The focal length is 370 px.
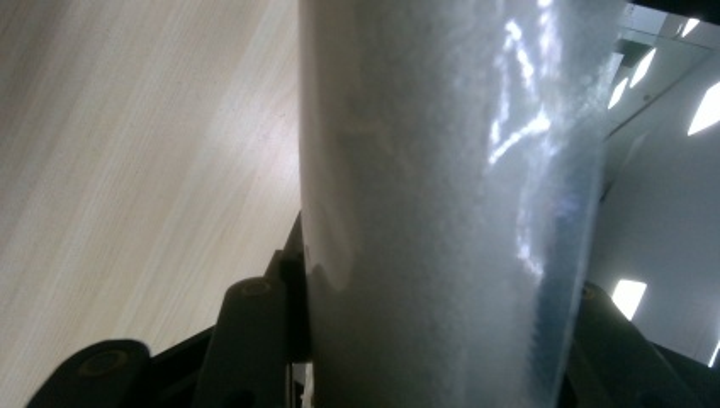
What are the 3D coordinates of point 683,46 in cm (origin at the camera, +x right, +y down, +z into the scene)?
(228.9, -111.0, 259.4)

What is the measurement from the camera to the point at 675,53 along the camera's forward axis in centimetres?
263.2

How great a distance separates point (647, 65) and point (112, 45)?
3.579 metres

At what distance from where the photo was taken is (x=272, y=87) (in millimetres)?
266

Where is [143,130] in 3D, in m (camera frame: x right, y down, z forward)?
(-0.110, -0.038, 0.187)

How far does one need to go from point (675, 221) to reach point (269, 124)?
2.657 meters

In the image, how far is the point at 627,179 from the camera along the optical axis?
2.478 m

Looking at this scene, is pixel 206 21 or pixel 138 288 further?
pixel 138 288

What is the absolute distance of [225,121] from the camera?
0.237 m

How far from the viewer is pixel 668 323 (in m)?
1.945

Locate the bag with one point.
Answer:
(442, 204)

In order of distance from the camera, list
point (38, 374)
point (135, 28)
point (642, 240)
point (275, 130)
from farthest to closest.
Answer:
point (642, 240), point (275, 130), point (38, 374), point (135, 28)

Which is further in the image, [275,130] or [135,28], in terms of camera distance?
[275,130]

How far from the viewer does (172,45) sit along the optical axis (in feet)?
0.597

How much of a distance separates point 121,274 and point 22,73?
119 millimetres

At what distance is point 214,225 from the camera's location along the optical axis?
27.3cm

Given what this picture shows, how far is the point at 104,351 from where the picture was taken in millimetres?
62

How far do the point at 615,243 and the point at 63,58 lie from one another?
112.15 inches
